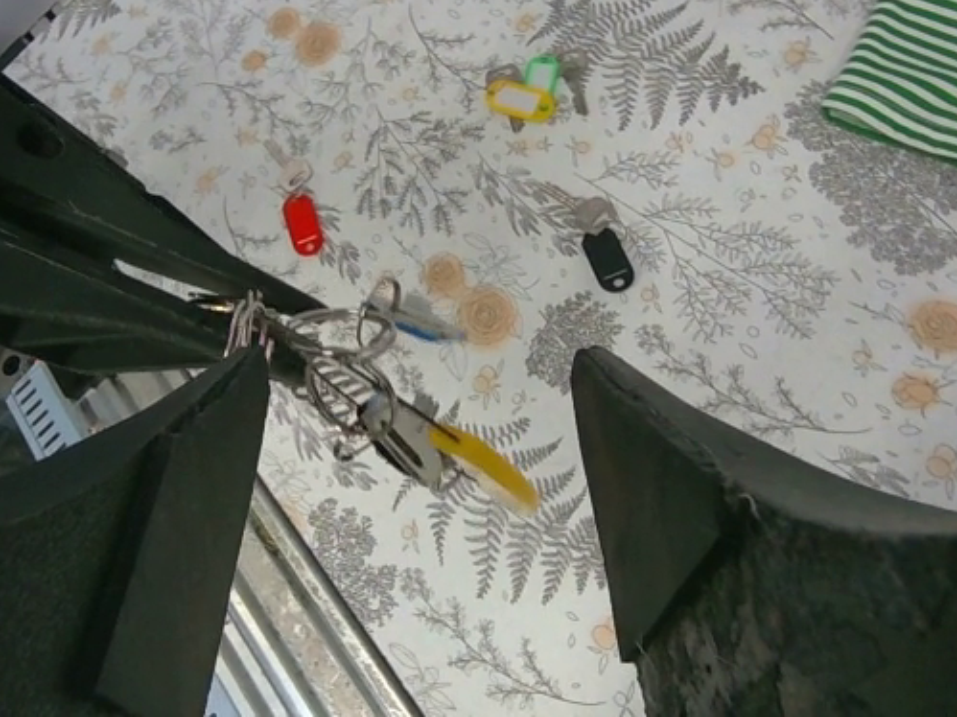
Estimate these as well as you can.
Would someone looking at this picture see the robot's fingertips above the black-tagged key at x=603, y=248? No.
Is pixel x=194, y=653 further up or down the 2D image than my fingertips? Down.
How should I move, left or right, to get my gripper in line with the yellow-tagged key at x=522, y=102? Right.
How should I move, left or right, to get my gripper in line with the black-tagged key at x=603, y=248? Right.
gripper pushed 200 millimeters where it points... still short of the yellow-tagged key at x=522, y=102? Yes.
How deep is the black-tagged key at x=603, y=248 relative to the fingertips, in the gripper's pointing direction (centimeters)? 22.2 centimeters.
